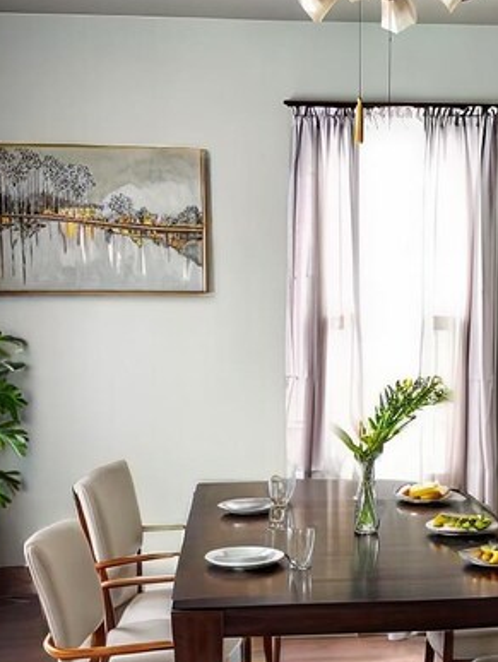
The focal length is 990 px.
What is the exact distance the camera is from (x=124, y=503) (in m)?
3.65

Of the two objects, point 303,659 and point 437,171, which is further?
point 437,171

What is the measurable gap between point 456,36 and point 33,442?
2.99 meters

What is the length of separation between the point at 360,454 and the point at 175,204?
2617 mm

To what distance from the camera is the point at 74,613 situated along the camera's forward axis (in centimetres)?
255

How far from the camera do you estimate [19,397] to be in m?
5.05

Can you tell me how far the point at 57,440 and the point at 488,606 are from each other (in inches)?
131

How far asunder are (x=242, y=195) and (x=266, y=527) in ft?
8.13

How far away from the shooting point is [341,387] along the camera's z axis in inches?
200

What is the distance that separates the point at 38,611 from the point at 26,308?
5.01 feet

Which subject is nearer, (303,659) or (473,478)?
(303,659)

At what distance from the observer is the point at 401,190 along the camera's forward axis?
5.12 metres

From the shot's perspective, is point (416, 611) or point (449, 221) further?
point (449, 221)

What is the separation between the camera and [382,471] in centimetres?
509

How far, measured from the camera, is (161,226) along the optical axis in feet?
17.0

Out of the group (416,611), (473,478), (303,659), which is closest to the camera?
(416,611)

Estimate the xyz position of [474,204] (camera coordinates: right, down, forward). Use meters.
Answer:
(1.15, -0.63, 5.07)

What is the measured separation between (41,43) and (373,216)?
5.97ft

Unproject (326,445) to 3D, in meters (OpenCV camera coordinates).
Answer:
(0.40, 0.59, 5.07)

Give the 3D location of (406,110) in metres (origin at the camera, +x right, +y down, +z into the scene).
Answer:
(0.80, -1.09, 5.12)

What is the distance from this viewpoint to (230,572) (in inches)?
101

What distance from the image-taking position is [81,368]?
521 centimetres

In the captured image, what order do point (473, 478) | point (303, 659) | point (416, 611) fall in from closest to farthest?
point (416, 611), point (303, 659), point (473, 478)
